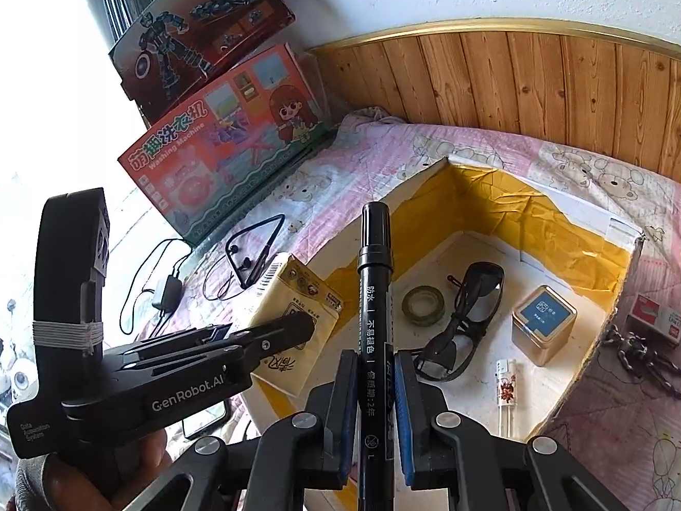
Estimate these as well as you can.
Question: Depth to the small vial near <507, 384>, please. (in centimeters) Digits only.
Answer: 25.8

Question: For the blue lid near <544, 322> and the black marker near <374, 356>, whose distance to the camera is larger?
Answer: blue lid

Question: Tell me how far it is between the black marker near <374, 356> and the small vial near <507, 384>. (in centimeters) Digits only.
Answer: 19.9

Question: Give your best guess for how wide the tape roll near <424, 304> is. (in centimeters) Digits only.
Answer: 4.8

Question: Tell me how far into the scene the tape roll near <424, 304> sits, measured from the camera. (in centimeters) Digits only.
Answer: 34.7

